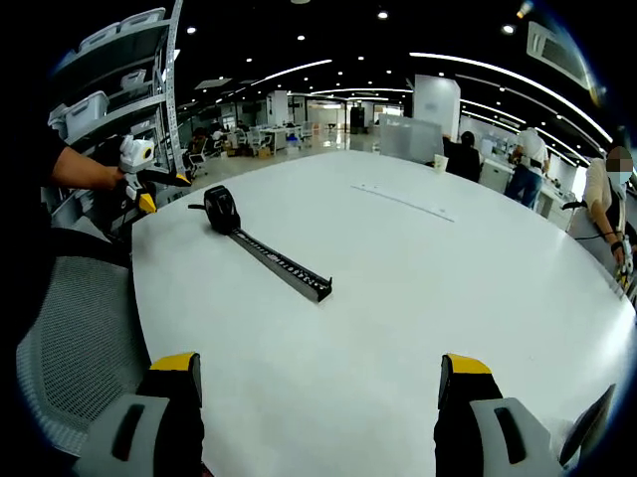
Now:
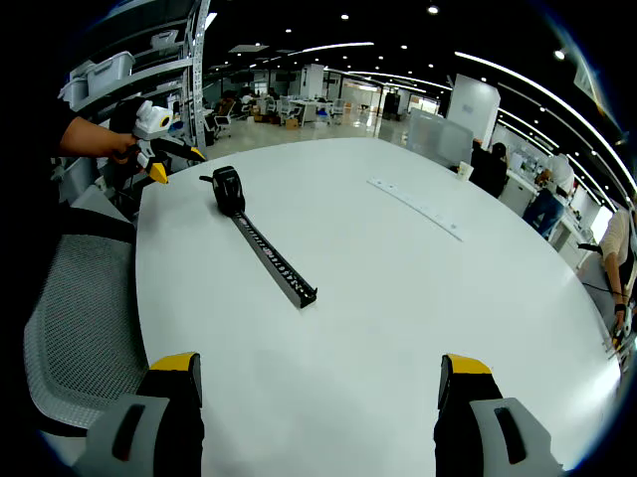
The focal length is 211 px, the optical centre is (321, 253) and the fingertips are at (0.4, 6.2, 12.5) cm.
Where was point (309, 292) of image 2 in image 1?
[325, 284]
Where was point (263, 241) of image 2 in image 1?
[265, 249]
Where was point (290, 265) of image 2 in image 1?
[298, 265]
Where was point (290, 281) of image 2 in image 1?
[302, 279]
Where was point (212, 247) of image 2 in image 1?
[212, 263]
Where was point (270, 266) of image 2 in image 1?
[277, 269]
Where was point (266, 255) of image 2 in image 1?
[271, 261]
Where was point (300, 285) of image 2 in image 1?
[313, 280]
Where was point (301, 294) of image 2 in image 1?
[316, 288]
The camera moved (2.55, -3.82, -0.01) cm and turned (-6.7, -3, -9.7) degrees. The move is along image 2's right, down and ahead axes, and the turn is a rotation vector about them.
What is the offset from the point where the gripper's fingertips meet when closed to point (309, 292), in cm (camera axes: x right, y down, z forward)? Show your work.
Match in image 1: (325, 284)
Lens distortion: small
With the camera's turn undone = (325, 284) rotated by (6.7, 3, 9.7) degrees = (333, 260)
Parallax in y = 260 − 292 = -32 px
Pixels from centre = 260 − 253 = 7 px
Depth = (focal length × move down − pixels from centre × move ahead) / parallax = (211 × (-3.82) − 7 × (-0.01)) / (-32) = (-806.02 − (-0.07)) / (-32) = -805.95 / (-32) = 25.2 cm
Right of the camera = (x − centre x) × depth / focal length = (309 − 321) × 25.2 / 211 = -1.4 cm
Down from the camera = (y − centre y) × depth / focal length = (292 − 253) × 25.2 / 211 = 4.7 cm
From the fingertips = (right, down, depth) − fingertips = (-1.4, 4.7, 25.2) − (0.4, 6.2, 12.5) = (-1.8, -1.5, 12.7) cm
Between the fingers? no
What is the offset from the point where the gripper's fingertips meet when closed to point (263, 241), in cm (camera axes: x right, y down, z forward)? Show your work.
Match in image 1: (265, 249)
Lens distortion: small
With the camera's turn undone = (265, 249) rotated by (6.7, 3, 9.7) degrees = (280, 216)
Parallax in y = 216 − 241 = -25 px
Pixels from centre = 216 − 253 = -37 px
Depth = (focal length × move down − pixels from centre × move ahead) / parallax = (211 × (-3.82) − (-37) × (-0.01)) / (-25) = (-806.02 − 0.37) / (-25) = -806.39 / (-25) = 32.3 cm
Right of the camera ≈ -9.2 cm
Down from the camera ≈ -1.7 cm
From the fingertips = (right, down, depth) − fingertips = (-9.2, -1.7, 32.3) − (0.4, 6.2, 12.5) = (-9.6, -7.9, 19.8) cm
Between the fingers? no
